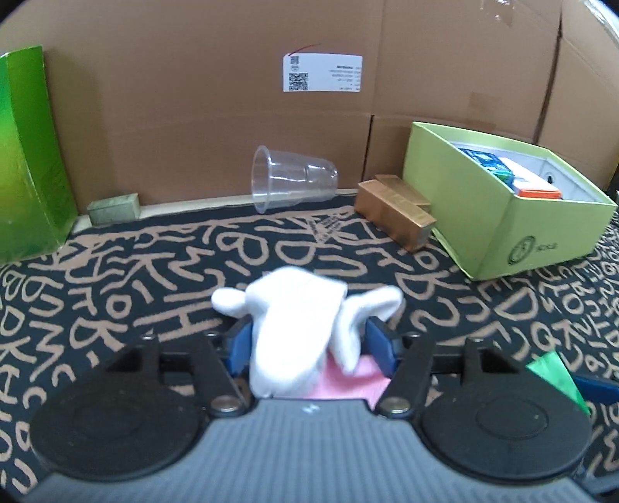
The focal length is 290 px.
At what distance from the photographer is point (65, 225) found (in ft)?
0.756

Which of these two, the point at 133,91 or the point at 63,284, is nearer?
the point at 63,284

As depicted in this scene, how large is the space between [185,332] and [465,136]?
1.153 ft

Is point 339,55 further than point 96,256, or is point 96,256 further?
point 339,55

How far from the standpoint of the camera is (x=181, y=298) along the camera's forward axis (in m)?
0.192

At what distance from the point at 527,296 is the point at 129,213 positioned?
406mm

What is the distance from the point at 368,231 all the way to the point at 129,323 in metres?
0.219

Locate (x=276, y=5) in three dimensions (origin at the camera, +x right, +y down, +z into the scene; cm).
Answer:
(-3.1, -22.4, 19.2)

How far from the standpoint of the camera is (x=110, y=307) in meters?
0.175

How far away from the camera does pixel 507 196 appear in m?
0.174

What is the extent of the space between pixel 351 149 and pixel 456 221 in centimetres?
14.4

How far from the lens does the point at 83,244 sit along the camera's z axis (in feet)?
0.737

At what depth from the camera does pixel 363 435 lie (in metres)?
0.051

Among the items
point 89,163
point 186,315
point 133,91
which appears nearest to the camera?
point 186,315

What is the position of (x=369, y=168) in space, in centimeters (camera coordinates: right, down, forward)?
(7.2, -10.0, 33.7)

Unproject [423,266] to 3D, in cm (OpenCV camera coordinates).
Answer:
(9.8, 1.3, 23.7)

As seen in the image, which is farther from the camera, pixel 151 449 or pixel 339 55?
pixel 339 55

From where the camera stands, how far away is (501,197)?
18.0cm

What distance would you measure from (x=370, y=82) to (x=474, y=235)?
0.188 meters

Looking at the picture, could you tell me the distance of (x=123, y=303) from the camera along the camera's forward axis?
18.1 centimetres

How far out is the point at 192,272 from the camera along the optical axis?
0.698 ft

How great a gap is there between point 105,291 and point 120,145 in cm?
15.6

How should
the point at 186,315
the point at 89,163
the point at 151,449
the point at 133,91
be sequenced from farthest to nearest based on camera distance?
the point at 89,163, the point at 133,91, the point at 186,315, the point at 151,449
